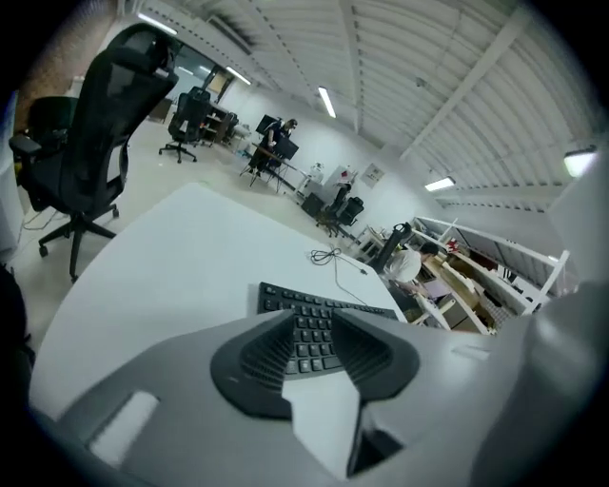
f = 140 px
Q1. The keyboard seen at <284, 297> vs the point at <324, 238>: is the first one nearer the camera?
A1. yes

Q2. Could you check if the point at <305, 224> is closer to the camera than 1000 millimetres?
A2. no

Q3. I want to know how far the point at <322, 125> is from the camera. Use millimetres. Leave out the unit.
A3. 3708

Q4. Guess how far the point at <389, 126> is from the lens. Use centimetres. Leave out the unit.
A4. 240.9

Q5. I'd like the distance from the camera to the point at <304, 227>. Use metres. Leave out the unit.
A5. 2.583

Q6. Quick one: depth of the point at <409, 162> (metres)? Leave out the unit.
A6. 3.112

